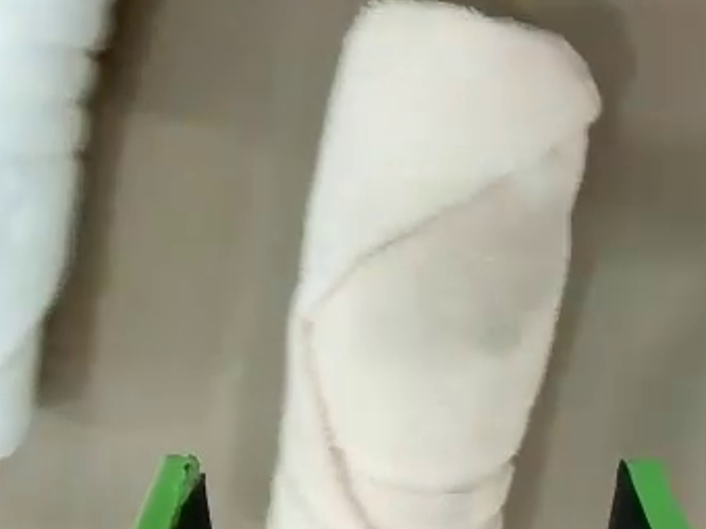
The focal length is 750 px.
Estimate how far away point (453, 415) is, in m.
0.20
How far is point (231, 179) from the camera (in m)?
0.27
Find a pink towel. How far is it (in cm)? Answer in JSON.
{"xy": [428, 372], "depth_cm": 19.9}
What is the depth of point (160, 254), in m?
0.29
